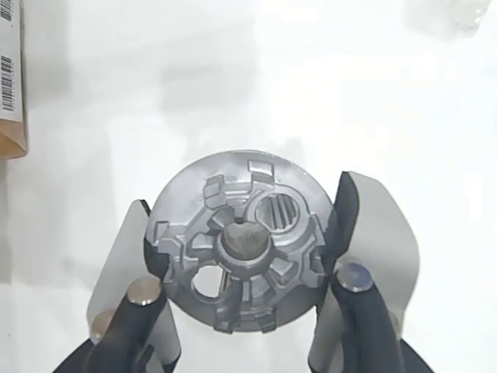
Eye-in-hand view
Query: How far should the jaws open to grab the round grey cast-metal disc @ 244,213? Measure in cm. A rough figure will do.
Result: Approximately 5 centimeters
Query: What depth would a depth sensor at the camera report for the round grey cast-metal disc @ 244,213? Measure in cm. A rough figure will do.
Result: Approximately 10 centimeters
